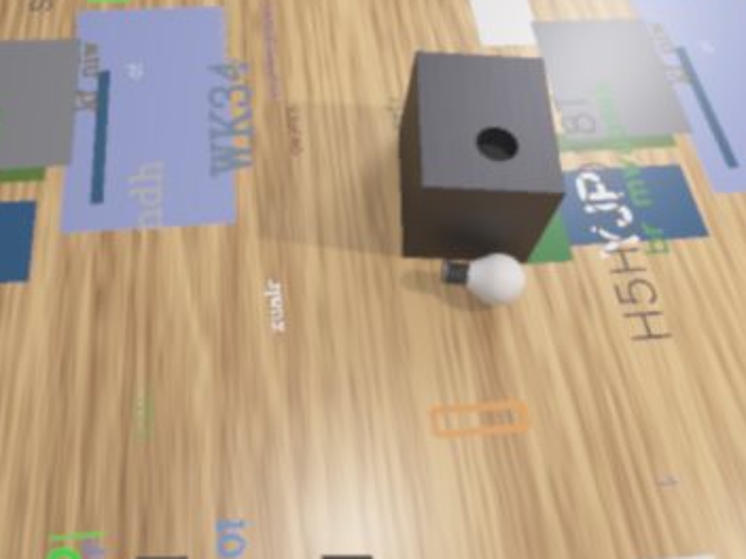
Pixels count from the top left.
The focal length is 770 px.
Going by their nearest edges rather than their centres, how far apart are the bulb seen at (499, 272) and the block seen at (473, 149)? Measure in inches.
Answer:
0.2 in
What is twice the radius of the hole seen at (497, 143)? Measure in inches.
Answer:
0.9 in
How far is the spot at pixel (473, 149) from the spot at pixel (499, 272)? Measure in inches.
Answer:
2.7 in
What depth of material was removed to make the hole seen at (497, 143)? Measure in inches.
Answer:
0.6 in
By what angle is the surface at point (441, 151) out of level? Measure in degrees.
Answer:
0°
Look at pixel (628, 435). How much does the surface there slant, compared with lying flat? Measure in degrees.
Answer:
0°
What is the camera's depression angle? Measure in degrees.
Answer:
62°
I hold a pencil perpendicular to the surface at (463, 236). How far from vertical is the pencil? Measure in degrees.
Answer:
90°
